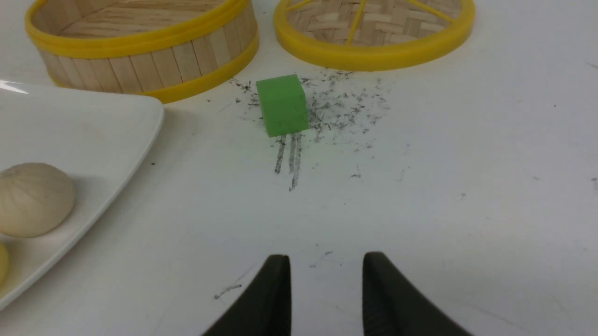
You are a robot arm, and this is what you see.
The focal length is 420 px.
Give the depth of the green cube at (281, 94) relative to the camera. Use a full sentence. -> The depth of the green cube at (281, 94) is 0.334 metres.
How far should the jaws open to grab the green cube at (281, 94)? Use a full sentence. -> For the green cube at (281, 94), the width is 0.035 metres.
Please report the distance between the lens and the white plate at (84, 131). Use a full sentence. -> The distance from the camera to the white plate at (84, 131) comes out to 0.368 metres.
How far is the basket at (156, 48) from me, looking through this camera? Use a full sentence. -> The depth at the basket at (156, 48) is 0.364 metres.
